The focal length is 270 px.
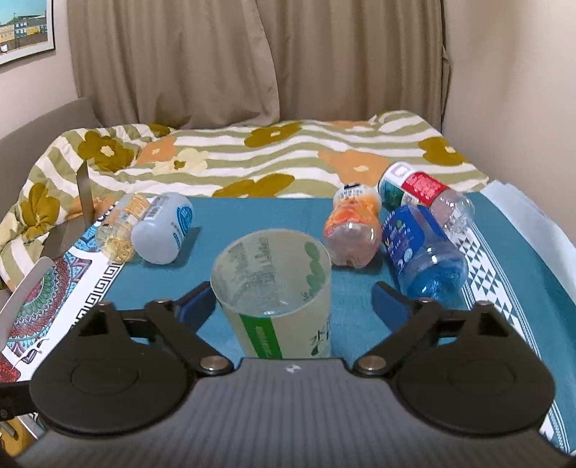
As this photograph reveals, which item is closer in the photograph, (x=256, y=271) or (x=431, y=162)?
(x=256, y=271)

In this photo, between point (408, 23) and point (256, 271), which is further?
point (408, 23)

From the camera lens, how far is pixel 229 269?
0.435 ft

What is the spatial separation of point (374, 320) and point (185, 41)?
1.51m

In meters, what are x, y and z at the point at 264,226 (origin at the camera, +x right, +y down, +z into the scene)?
(-0.034, 0.003, 0.333)

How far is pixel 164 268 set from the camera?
28.1 cm

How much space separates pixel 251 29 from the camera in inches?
39.32

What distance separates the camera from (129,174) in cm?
96.6

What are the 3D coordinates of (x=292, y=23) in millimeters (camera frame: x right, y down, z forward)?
(2, -1000, 1066)

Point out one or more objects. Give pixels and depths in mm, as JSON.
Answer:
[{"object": "cup", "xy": [271, 288], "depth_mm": 147}, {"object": "blue-labelled bottle", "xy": [421, 248], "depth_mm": 201}, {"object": "red-labelled bottle", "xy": [421, 193], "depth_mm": 282}, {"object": "orange bottle", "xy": [351, 230], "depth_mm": 237}, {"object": "teal cloth", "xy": [252, 216], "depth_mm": 353}]

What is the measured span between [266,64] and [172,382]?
1308mm

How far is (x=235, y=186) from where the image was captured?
2.583ft

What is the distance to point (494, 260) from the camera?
0.819ft

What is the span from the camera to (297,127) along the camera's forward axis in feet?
3.57

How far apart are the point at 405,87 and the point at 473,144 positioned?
529 millimetres

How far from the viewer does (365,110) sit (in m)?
1.39

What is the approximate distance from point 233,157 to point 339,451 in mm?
1034

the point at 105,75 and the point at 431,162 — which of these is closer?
the point at 431,162
